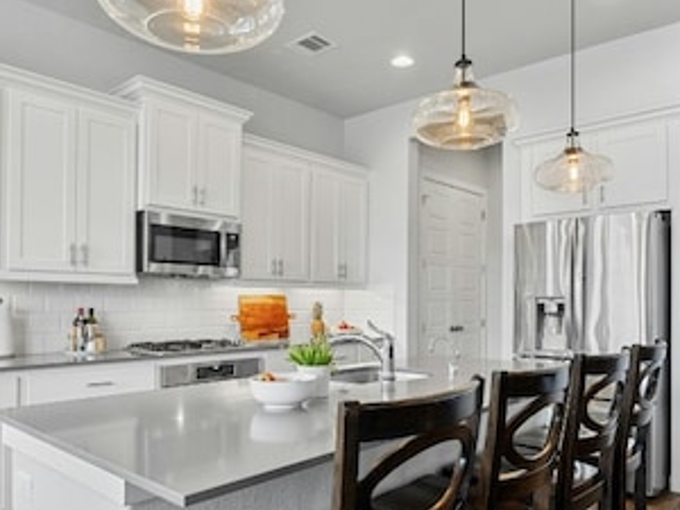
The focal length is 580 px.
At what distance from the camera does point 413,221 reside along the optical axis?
17.6 feet

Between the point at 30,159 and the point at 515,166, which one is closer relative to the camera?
the point at 30,159

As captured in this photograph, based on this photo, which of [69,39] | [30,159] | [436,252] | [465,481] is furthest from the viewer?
[436,252]

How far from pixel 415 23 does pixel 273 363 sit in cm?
259

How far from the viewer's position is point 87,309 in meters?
3.86

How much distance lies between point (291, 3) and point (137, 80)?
1.10 metres

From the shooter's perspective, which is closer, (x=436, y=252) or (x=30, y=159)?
(x=30, y=159)

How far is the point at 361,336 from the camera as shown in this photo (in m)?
2.31

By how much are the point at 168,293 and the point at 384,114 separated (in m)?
2.66

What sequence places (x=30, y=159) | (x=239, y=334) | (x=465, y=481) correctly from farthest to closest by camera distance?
(x=239, y=334) > (x=30, y=159) > (x=465, y=481)

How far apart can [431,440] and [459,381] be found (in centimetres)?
126

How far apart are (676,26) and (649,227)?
1.37 meters

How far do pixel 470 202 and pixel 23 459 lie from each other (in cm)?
534

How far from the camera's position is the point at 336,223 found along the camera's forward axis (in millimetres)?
5301

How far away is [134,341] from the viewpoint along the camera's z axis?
162 inches

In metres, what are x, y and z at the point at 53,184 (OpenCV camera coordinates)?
(-1.65, -0.39, 3.51)

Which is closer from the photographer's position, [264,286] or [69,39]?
[69,39]

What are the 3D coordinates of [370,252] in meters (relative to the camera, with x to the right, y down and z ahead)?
(0.30, 0.00, 5.57)

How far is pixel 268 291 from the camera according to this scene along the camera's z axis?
201 inches

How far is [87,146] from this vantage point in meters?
3.67

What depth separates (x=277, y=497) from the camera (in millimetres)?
1526

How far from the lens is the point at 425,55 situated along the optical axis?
4538 millimetres

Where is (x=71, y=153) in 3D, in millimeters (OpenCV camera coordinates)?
(-1581, -585, 3591)
